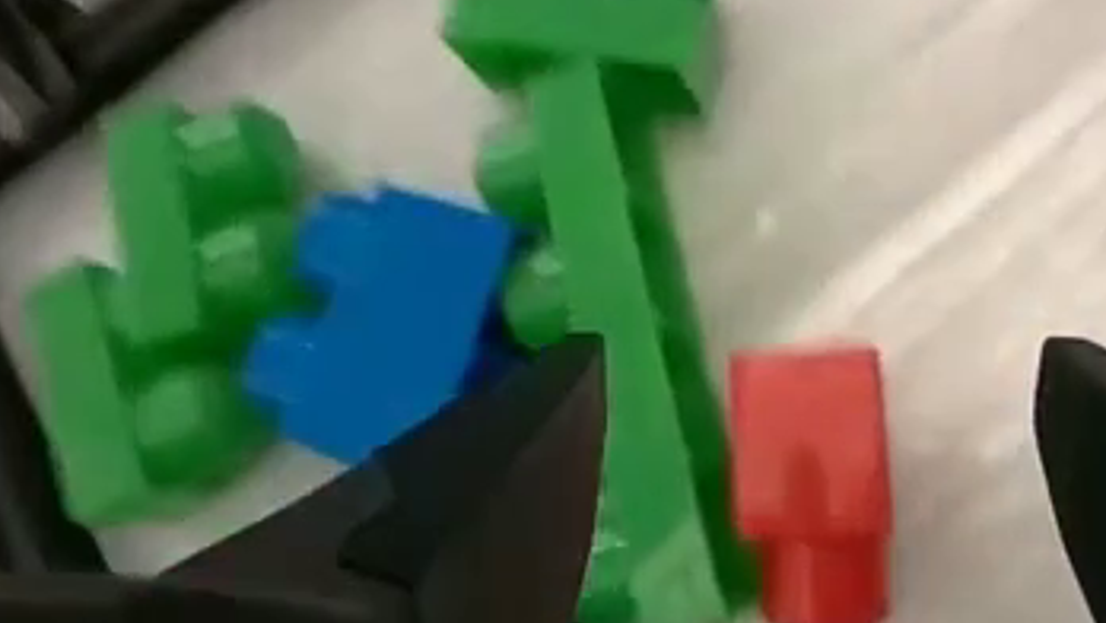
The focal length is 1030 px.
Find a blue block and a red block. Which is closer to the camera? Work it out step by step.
Blue block: at (392, 319), depth ≈ 23.1 cm
Red block: at (808, 487), depth ≈ 20.3 cm
Compare the depths: 20.3 < 23.1
Answer: red block
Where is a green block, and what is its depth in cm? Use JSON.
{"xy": [154, 297], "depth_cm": 24.1}
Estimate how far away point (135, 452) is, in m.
0.233
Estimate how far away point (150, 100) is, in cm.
30.0
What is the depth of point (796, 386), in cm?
20.9
